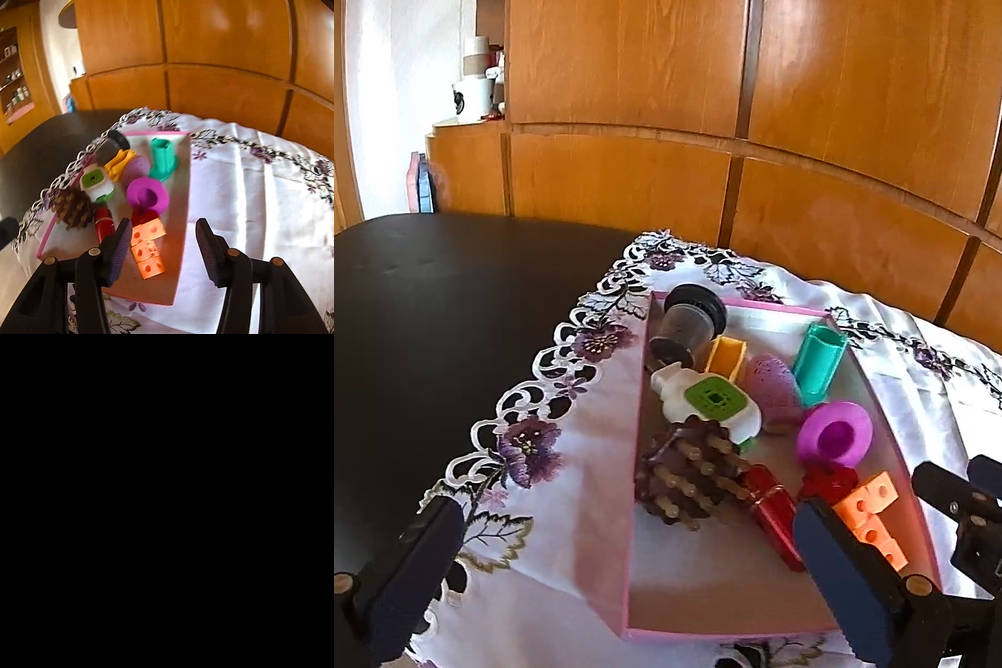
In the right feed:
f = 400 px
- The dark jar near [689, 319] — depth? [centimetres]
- Roughly 31.3 centimetres from the viewpoint.
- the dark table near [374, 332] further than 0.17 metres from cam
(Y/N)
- Y
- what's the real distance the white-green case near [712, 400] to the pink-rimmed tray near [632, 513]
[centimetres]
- That's roughly 9.0 centimetres.
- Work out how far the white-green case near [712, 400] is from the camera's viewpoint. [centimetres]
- The white-green case near [712, 400] sits about 25.1 centimetres away.
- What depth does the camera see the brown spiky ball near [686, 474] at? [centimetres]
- Its depth is about 19.6 centimetres.
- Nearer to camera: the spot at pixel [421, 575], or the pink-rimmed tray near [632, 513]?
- the spot at pixel [421, 575]
